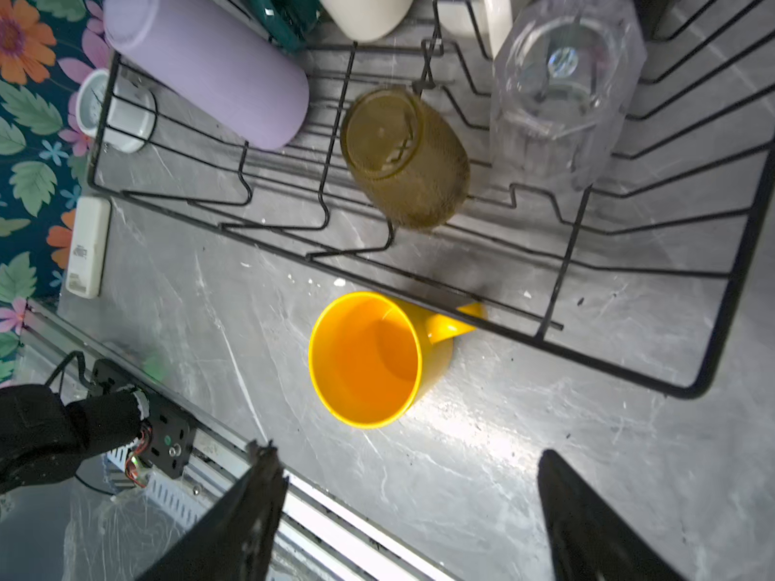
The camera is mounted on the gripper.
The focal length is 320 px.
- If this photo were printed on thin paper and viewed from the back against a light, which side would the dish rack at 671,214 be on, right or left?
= left
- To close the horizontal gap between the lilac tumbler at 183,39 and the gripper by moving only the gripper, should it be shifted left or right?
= left
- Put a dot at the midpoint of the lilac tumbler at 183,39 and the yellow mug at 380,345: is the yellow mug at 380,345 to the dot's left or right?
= right
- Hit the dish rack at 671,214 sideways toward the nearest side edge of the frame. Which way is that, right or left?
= right
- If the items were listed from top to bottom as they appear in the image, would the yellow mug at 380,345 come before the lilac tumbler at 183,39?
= no
